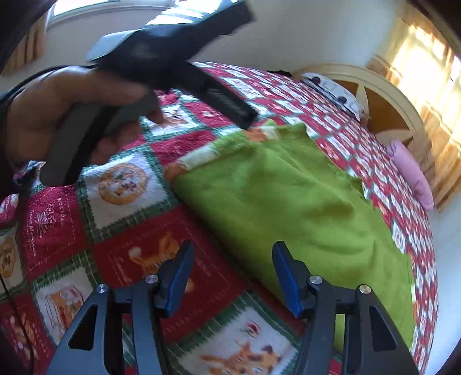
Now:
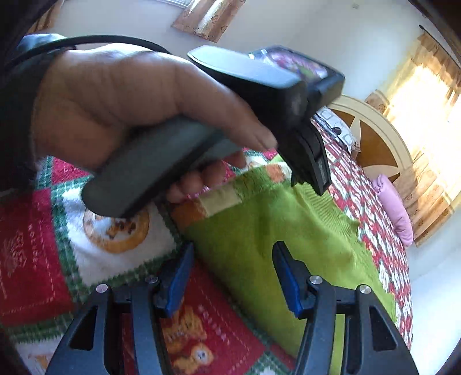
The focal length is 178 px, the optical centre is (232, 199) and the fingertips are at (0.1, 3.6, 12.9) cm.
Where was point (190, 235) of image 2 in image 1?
[177, 188]
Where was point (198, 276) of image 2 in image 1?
[189, 222]
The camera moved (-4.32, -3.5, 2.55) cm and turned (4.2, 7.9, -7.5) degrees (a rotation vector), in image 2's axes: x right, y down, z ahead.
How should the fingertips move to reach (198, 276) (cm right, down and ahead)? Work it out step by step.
In image 1: (189, 222)
Lens distortion: too large to triangulate
Estimated depth ≈ 11.0 cm
Right of the camera ≈ -2.3 cm
Down from the camera ≈ 5.2 cm
From the fingertips = (right, down, depth) - fingertips = (-2.3, 5.2, 11.0) - (0.1, 3.6, 12.9) = (-2.4, 1.6, -1.9) cm
Between the fingers? maybe
